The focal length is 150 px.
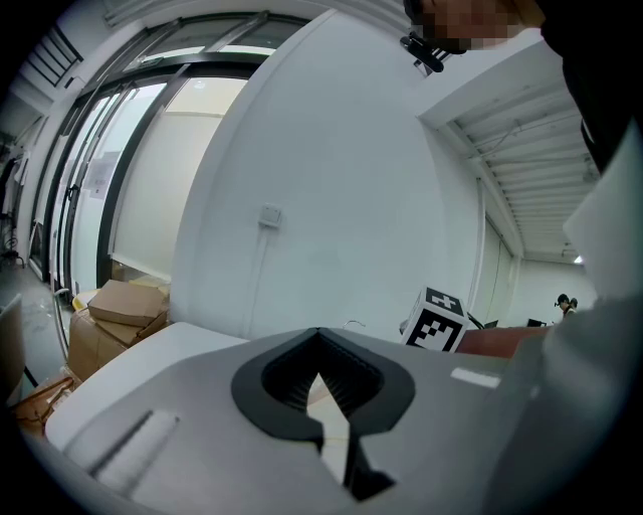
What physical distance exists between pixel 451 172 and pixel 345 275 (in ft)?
4.393

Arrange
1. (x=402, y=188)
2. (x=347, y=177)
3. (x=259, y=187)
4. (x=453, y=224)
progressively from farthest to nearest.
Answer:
(x=453, y=224) > (x=402, y=188) > (x=347, y=177) > (x=259, y=187)

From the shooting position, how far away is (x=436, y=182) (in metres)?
0.902

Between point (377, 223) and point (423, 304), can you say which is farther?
point (377, 223)

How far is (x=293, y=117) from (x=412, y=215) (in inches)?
33.91

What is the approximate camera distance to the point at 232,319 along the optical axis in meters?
0.589

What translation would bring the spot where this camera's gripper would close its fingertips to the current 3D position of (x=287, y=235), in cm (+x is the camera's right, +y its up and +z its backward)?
(-14.7, 14.2, -52.7)

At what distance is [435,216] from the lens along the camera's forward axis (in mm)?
905

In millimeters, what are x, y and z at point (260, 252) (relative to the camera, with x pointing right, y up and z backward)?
(-249, 15, -610)

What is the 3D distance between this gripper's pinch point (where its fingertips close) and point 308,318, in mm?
623

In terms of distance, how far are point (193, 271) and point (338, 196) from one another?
2.373 ft

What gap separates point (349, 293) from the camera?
0.733 meters

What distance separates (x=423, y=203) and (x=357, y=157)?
53.9 centimetres

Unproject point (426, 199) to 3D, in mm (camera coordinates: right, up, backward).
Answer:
(716, 385, -869)

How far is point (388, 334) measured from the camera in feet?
2.748

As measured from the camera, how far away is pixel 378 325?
80.5 centimetres

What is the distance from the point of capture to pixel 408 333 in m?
0.158

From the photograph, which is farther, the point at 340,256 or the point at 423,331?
the point at 340,256

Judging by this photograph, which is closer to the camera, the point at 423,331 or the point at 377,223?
the point at 423,331

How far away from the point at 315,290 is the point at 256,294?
0.263m

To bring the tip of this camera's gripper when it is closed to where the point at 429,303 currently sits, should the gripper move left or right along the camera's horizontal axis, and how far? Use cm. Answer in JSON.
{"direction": "right", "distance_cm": 11.9}

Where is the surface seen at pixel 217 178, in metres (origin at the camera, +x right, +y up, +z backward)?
(-0.436, 0.332, -0.531)

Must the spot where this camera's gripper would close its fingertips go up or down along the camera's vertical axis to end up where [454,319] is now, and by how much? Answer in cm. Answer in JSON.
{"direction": "down", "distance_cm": 2.0}

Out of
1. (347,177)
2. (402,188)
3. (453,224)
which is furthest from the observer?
(453,224)

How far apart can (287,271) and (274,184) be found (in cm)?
38.0

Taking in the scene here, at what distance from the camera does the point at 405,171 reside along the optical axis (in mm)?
803

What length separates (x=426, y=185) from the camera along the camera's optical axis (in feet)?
2.843
